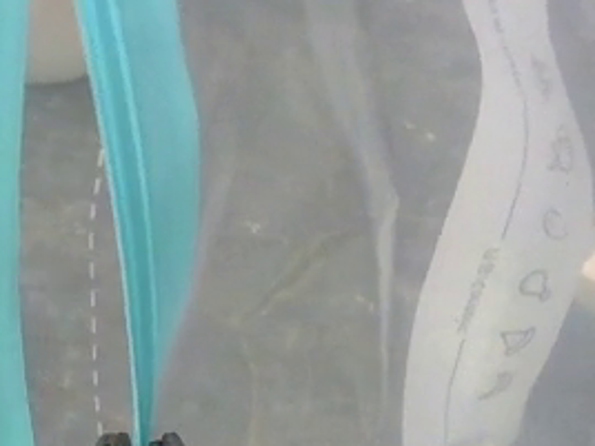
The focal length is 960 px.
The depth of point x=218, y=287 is 36.8 centimetres.
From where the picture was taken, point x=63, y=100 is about 46.6 centimetres away.
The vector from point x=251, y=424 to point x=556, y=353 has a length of 10.9 centimetres.
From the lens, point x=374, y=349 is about 35.6 centimetres away.
